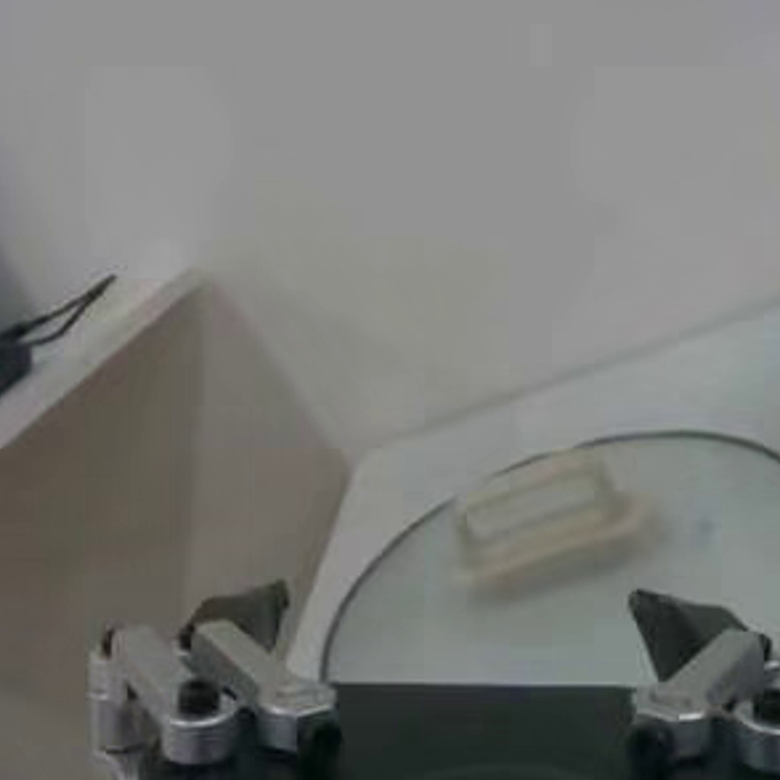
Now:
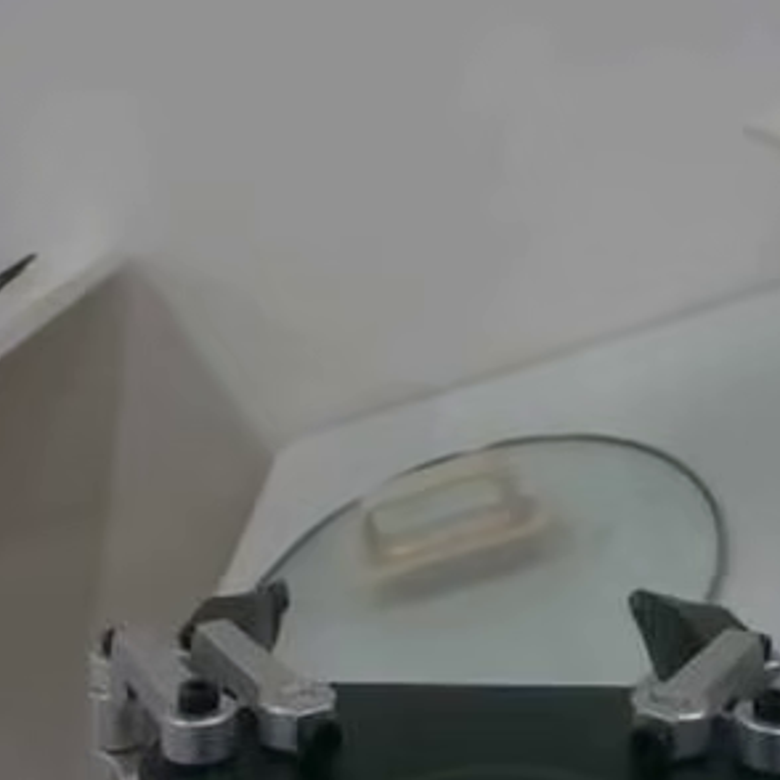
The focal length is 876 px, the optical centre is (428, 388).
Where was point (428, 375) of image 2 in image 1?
[506, 378]
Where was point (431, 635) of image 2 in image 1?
[531, 636]
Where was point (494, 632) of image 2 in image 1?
[597, 631]
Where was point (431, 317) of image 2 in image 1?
[507, 319]
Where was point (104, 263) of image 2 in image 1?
[183, 280]
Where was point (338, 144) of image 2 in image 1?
[409, 150]
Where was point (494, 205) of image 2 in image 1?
[569, 204]
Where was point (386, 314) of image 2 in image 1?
[462, 319]
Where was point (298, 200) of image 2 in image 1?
[371, 208]
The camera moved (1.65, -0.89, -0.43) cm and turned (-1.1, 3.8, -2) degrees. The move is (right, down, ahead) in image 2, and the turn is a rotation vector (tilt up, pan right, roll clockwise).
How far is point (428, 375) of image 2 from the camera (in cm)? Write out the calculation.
Same point in image 1: (506, 378)
Lens distortion: small
Corrected for the turn = (506, 378) rotated by (1.1, -3.8, 2) degrees = (448, 363)
Parallax in x = 448 - 428 = 20 px
Pixels from centre = 448 - 428 = 20 px
Depth = (focal length * move right - pixels from centre * move ahead) / parallax = (876 * 1.65 - 20 * (-0.43)) / 20 = (1445.4 - (-8.6)) / 20 = 1454 / 20 = 72.7 cm
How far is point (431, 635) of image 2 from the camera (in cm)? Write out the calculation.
Same point in image 1: (531, 636)
Lens distortion: small
Corrected for the turn = (531, 636) rotated by (1.1, -3.8, 2) degrees = (464, 619)
Parallax in x = 464 - 431 = 33 px
Pixels from centre = 464 - 428 = 36 px
Depth = (focal length * move right - pixels from centre * move ahead) / parallax = (876 * 1.65 - 36 * (-0.43)) / 33 = (1445.4 - (-15.48)) / 33 = 1460.88 / 33 = 44.3 cm
